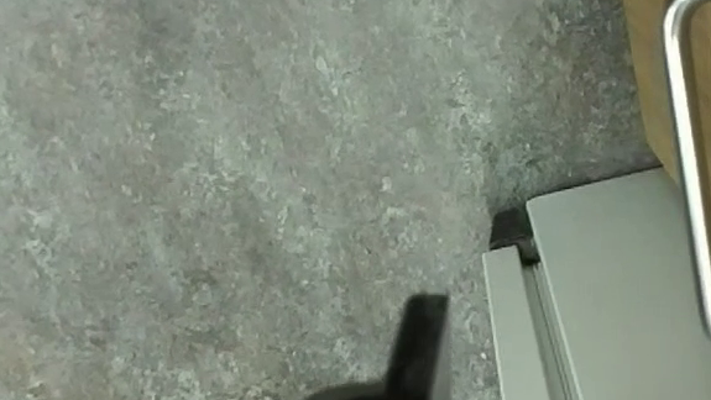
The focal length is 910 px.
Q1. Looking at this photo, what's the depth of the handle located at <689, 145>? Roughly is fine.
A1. I'd estimate 21 centimetres.

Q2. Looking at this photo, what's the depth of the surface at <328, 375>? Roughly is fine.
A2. I'd estimate 115 centimetres.

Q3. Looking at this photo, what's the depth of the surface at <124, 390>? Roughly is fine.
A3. I'd estimate 119 centimetres.

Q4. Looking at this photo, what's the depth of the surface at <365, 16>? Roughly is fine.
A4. I'd estimate 99 centimetres.

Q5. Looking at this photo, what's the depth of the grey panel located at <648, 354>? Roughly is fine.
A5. I'd estimate 67 centimetres.

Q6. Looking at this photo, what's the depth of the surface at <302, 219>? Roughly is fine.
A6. I'd estimate 108 centimetres.

